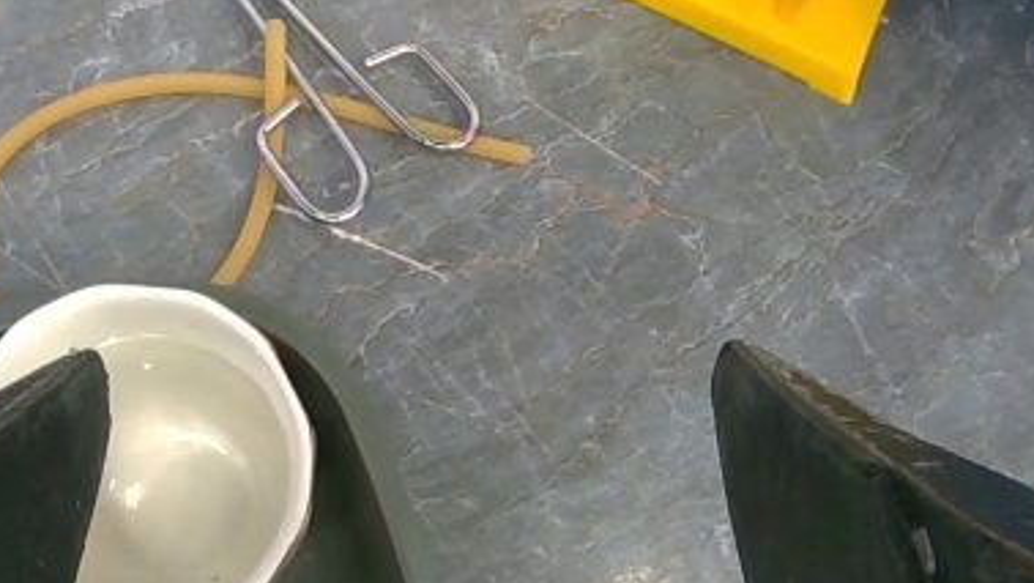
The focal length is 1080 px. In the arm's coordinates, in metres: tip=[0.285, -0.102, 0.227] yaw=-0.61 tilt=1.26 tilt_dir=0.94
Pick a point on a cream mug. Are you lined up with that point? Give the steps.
Cream mug: pixel (203, 496)
Spot straight below the gripper: (369, 519)
Error right in the image ≈ -0.039 m
Error up in the image ≈ -0.003 m
Image right, in the arm's axes = (cos(yaw), sin(yaw)) = (cos(-0.61), sin(-0.61)) = (0.820, -0.573)
Image up, in the arm's axes = (-sin(yaw), cos(yaw)) = (0.573, 0.820)
Move = error right × image right + error up × image up = -0.039 × (0.820, -0.573) + (-0.003) × (0.573, 0.820) = (-0.034, 0.020) m
Goal = tip + move = (0.285, -0.102) + (-0.034, 0.020) = (0.251, -0.082) m
Length of the move = √((-0.034)² + 0.020²) = 0.039 m
Lined up (within 0.02 m)? 0.039 ≥ 0.02, so no
